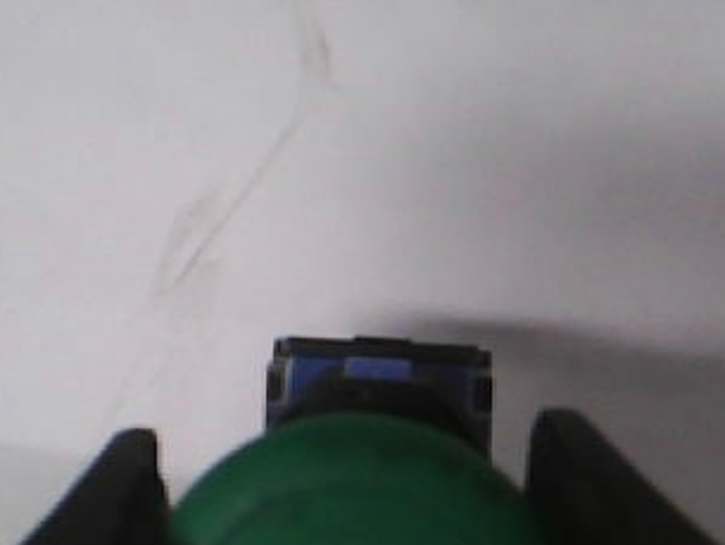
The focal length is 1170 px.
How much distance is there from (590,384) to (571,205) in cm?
3.1

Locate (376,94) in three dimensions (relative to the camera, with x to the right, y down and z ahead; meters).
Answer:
(0.003, -0.032, 0.205)

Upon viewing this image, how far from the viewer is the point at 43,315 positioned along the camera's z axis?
21.1cm

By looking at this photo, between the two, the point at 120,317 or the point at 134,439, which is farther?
the point at 120,317

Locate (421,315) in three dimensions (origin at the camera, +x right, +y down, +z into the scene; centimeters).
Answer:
(1.0, 0.7, 20.6)

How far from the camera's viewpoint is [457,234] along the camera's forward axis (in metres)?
0.205

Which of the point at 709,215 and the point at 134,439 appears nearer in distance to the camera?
the point at 134,439

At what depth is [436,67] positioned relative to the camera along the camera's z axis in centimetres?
20.4

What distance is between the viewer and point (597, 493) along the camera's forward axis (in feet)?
0.316

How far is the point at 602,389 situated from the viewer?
20.4 centimetres

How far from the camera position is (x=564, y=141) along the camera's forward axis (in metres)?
0.203

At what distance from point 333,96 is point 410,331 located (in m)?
0.044

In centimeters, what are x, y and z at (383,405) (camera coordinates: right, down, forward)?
(0.2, 1.4, 12.7)

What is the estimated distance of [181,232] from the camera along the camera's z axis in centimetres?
20.9

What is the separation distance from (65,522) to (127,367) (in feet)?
0.384

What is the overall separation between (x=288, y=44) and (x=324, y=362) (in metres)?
0.074

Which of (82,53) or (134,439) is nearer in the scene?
(134,439)

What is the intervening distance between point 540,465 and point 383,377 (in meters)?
0.035

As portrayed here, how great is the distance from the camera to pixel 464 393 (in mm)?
141

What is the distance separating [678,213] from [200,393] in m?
0.089

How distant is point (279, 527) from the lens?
0.322ft
